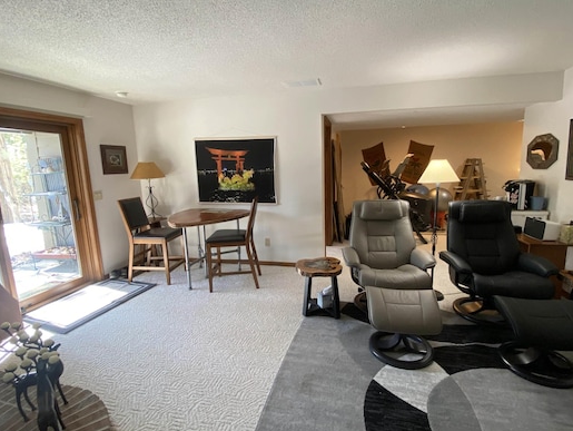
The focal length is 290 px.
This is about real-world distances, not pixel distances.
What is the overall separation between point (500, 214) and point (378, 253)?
119 cm

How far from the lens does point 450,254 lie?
2.60m

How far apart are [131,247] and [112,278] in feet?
1.86

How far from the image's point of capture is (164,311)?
116 inches

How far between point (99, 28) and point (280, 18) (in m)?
1.15

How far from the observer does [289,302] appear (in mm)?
3026

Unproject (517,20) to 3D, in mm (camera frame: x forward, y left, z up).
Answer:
(1807, -1478, 1242)

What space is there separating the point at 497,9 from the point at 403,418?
7.86 feet

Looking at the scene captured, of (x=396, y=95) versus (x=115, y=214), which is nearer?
(x=396, y=95)

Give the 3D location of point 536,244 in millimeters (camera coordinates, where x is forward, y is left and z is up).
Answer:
(2695, -2380, -274)

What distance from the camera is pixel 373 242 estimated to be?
299 cm

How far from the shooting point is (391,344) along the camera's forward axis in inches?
85.7

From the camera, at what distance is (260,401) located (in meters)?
1.78

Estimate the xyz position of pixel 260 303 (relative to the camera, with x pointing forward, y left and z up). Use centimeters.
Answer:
(303, 25, -90)

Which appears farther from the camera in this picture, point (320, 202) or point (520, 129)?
point (520, 129)

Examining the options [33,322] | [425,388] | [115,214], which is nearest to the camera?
[425,388]

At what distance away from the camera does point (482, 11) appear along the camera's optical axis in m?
1.69

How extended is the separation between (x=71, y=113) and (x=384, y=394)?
4040mm

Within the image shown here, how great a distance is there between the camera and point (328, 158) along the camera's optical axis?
4331 millimetres

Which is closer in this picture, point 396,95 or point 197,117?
point 396,95

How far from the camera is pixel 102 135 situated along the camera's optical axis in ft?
12.6

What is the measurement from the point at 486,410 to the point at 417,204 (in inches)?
172

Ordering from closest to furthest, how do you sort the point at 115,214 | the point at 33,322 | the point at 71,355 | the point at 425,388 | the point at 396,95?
the point at 425,388 < the point at 71,355 < the point at 33,322 < the point at 396,95 < the point at 115,214
